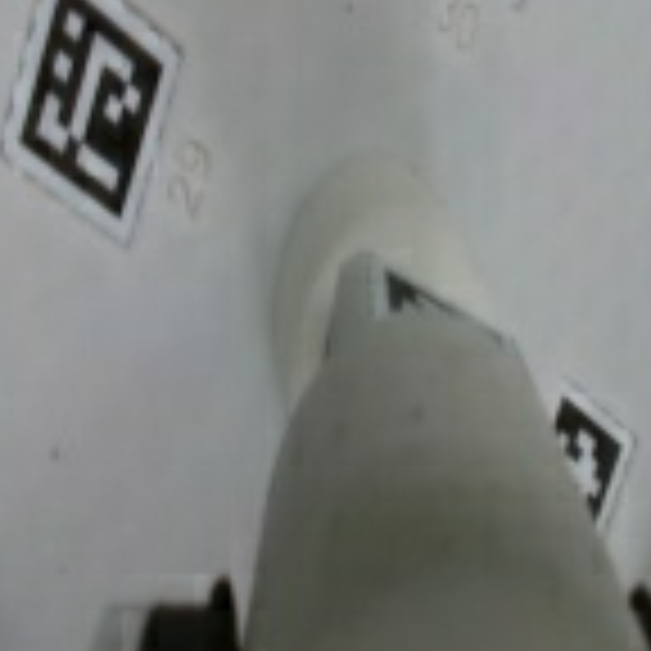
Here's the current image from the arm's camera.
Q1. The surface at x=210, y=314 and the surface at x=223, y=404: distance, in centimeters?
A1. Around 1.2 cm

Q2. How far into the scene is the surface at x=576, y=160, counting from the camera, in centimeters?
A2. Around 16.3 cm

Q3. Depth of the surface at x=6, y=341 from the viewer, in centimeters?
A3. Around 14.6 cm

Q4. How much is the distance from the surface at x=6, y=341 to the surface at x=589, y=142, in centimeters?
A4. Around 12.8 cm

Q5. What's the as-the-crow-flies distance from the surface at x=504, y=51 to the surface at x=576, y=160, in centimeters?
A5. Around 2.4 cm

Q6. How far is the surface at x=210, y=314 from me, looking through this camera, in centimeters?
A6. Around 15.3 cm

Q7. From where this photo was taken, how far away is the surface at x=504, y=51, in centimeters?
A7. Around 15.5 cm

Q8. Seen from the camera, which is farther off, the surface at x=589, y=142 or the surface at x=20, y=110?
A8. The surface at x=589, y=142

